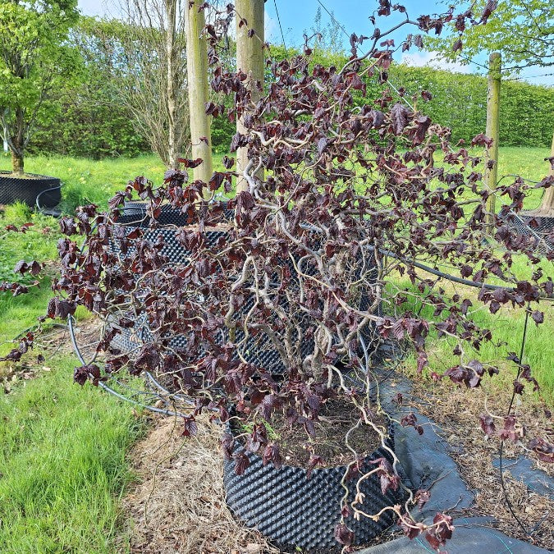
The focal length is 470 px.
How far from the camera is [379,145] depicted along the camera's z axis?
2.35 meters

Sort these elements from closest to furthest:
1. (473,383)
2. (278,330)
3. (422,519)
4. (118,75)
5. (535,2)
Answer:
(473,383) → (422,519) → (278,330) → (535,2) → (118,75)

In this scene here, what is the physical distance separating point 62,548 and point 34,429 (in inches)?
36.6

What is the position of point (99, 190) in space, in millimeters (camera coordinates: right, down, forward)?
(-3275, -1592, 8609)

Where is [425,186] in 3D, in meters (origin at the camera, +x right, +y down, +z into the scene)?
(0.71, -0.43, 2.23)

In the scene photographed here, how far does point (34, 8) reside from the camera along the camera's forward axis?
7.31 meters

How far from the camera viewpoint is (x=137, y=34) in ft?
25.8

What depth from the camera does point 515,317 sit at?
4125mm

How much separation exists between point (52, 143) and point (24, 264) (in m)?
12.2

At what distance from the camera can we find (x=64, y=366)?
11.1 ft

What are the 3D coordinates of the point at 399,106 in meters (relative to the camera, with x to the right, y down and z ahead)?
(0.36, -0.50, 1.36)

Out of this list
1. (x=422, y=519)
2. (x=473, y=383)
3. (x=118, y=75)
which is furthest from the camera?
(x=118, y=75)

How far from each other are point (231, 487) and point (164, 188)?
4.28ft

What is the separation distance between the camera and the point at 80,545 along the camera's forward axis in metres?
1.82

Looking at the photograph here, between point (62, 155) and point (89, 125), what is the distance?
1.08m

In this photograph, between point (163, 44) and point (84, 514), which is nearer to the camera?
point (84, 514)

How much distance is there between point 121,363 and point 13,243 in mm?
4444

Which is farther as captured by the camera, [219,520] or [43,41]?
[43,41]

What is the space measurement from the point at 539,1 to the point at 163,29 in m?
5.41

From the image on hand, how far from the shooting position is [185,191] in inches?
66.2

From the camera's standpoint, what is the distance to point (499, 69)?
6.67 m

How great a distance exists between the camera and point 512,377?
3166 millimetres
